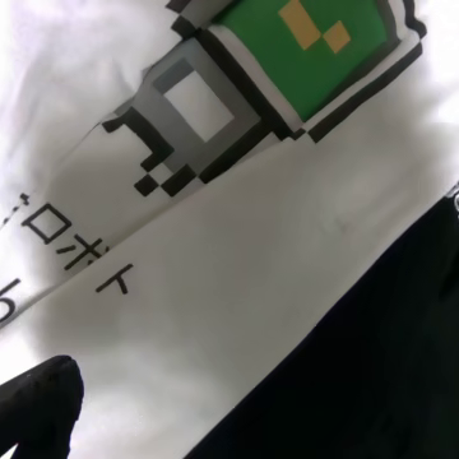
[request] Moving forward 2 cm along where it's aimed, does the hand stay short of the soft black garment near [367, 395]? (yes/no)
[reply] Yes.
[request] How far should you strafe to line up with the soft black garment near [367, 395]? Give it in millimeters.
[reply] 37 mm to the right.
